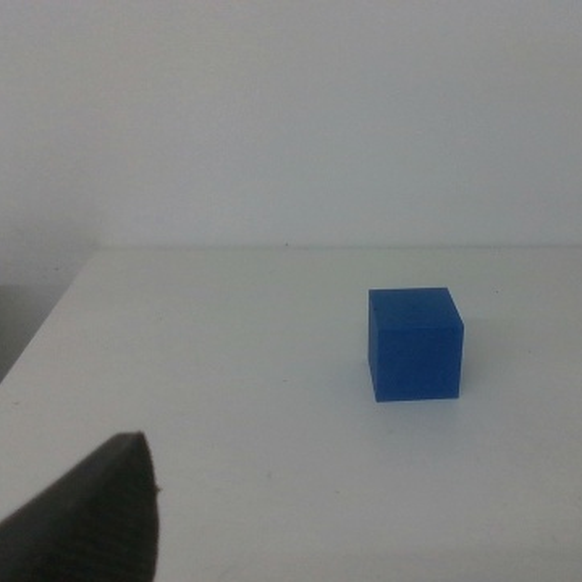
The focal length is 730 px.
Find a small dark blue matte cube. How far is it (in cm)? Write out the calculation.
Location: (416, 343)
Edges: (416, 288), (416, 400)
Size in the image = 400 - 288 = 112 px
Actual size ≈ 6.8 cm
Depth = focal length × actual size / size in the image = 730 × 6.8 / 112 = 44.3 cm
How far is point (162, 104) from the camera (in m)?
0.594
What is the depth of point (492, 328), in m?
0.519
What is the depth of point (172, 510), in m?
0.356
